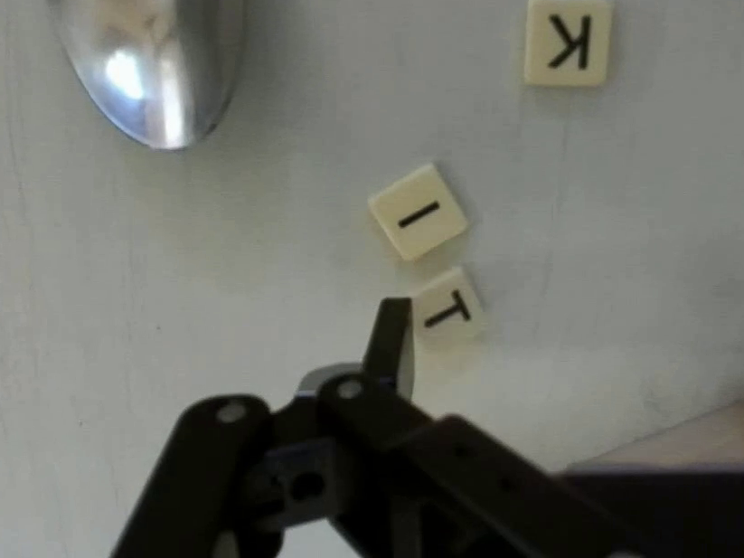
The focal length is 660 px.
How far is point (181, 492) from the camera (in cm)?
8.9
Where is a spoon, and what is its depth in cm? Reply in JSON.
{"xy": [146, 14], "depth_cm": 12.5}
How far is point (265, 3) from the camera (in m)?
0.145
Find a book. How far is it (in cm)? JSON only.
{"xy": [737, 435], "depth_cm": 17.2}
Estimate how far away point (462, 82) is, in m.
0.153
